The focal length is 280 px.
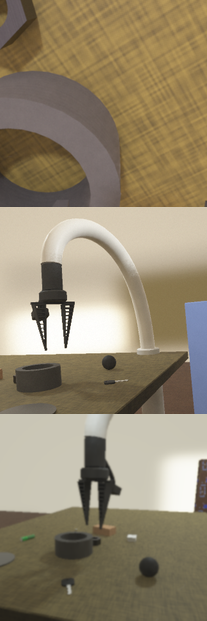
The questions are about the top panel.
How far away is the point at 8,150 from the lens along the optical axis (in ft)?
0.64

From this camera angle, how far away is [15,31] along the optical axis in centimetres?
14.4

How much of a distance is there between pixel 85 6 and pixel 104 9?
0.035ft

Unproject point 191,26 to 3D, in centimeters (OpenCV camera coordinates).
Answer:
(5.0, -4.4, 15.9)

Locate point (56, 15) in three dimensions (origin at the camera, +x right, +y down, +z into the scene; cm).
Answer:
(-2.7, -5.0, 16.0)

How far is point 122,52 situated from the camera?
0.17 meters

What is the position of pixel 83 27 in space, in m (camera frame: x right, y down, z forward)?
(-0.012, -0.044, 0.162)

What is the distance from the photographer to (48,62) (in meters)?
0.17

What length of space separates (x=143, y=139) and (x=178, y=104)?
3.3 centimetres

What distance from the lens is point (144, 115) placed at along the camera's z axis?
18.0 cm

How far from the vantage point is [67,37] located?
0.16 m

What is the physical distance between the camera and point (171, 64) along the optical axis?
0.17 meters

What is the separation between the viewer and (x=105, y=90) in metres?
0.17

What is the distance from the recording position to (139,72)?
170 millimetres
